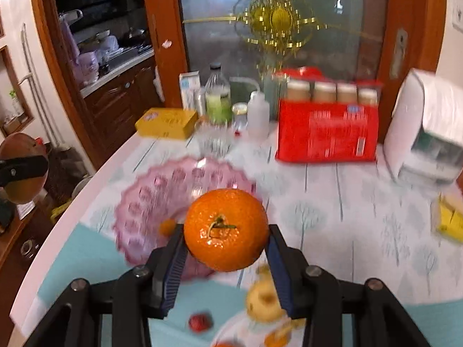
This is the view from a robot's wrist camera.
Question: Could you tell me the width of the orange at <226, 225> in inches? Reply in plain English.
Answer: From the image, the width of the orange at <226, 225> is estimated at 1.6in.

Question: Guess how far the orange at <226, 225> is from the lens. Give it in inches. Reply in plain English.
Answer: Relative to the camera, the orange at <226, 225> sits at a depth of 3.8in.

Question: Depth check: which is nearer the camera, the white plate at <247, 334> or the yellow box at <169, 123>? Reply in plain English.
Answer: Checking the white plate at <247, 334> against the yellow box at <169, 123>, the one with less depth is the white plate.

